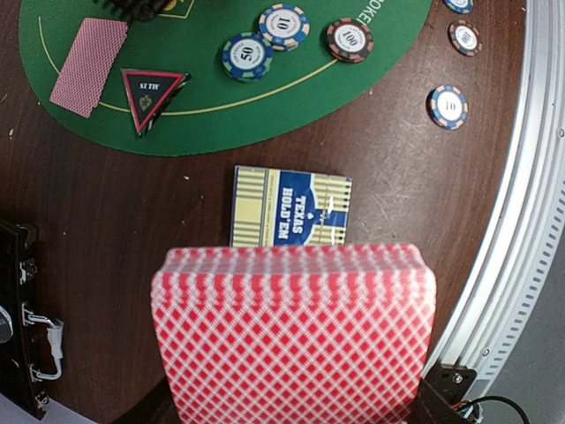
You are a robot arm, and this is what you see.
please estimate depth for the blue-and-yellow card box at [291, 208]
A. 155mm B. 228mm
B. 228mm

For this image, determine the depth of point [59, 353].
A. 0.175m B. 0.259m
B. 0.259m

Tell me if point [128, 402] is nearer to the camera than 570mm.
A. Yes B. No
A. Yes

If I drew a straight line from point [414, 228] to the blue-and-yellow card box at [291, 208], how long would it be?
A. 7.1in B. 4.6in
B. 4.6in

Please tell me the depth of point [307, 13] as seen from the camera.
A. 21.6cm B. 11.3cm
A. 21.6cm

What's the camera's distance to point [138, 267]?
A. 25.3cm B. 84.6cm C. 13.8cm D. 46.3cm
A. 25.3cm

